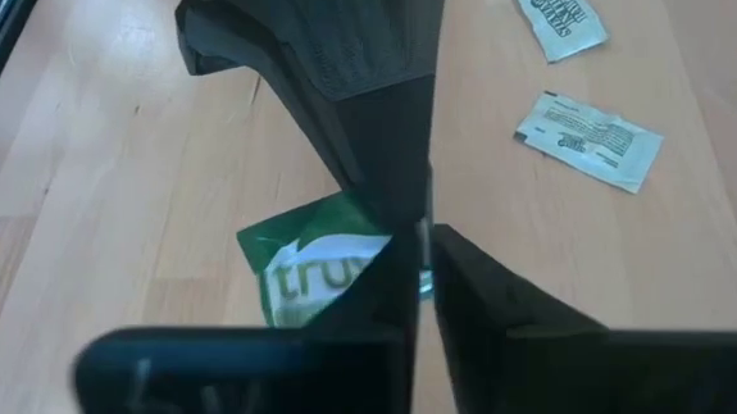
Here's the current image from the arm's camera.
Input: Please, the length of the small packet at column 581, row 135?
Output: about 6.0 centimetres
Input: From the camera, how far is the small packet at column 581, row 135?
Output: about 20.6 centimetres
